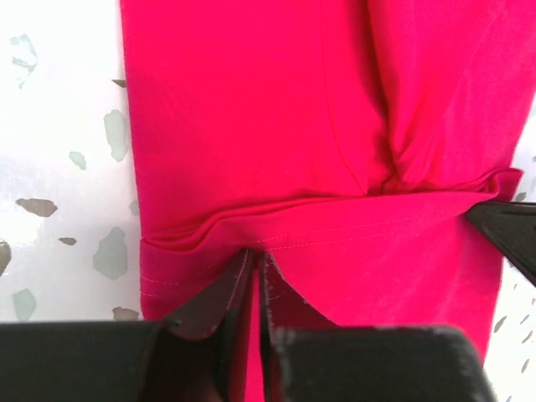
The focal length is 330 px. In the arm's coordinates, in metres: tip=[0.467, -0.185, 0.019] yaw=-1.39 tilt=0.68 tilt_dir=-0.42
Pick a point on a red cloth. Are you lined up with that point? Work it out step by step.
Red cloth: at (327, 134)
Spot straight below the gripper: (251, 253)
Gap right in the image ≈ 0.037 m
Gap up in the image ≈ 0.054 m
Image right, in the arm's axes = (cos(yaw), sin(yaw)) = (cos(-1.39), sin(-1.39)) = (0.180, -0.984)
Image up, in the arm's axes = (-sin(yaw), cos(yaw)) = (0.984, 0.180)
Move = gap right · image right + gap up · image up = 0.037 · (0.180, -0.984) + 0.054 · (0.984, 0.180) = (0.060, -0.027) m
Target = tip + move = (0.467, -0.185) + (0.060, -0.027) = (0.527, -0.212) m
Length of the move = √(0.060² + (-0.027)²) = 0.066 m
Lined up (within 0.02 m)? 0.066 ≥ 0.02, so no
